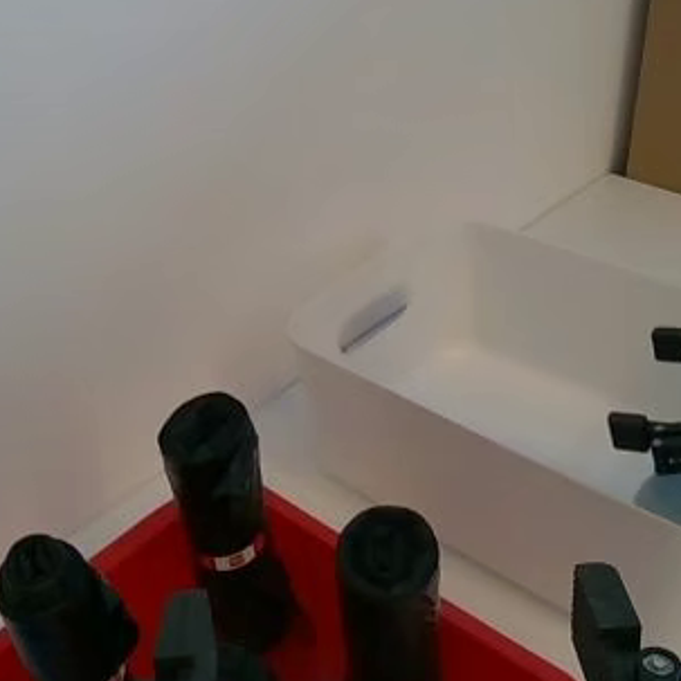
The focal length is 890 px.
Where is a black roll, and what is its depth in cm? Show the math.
Position in the image: (389, 542)
Endpoints: (346, 647), (436, 646)
Size in the image = sqrt((436 - 346)^2 + (647 - 646)^2) = 90 px
Physical size: about 3.7 cm
Distance from the camera = focal length * physical size / size in the image = 890 * 3.7 / 90 = 36.6 cm
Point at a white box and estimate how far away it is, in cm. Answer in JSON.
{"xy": [470, 362], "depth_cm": 69.6}
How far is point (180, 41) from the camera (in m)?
0.50
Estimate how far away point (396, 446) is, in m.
0.53
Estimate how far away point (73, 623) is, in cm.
34.8
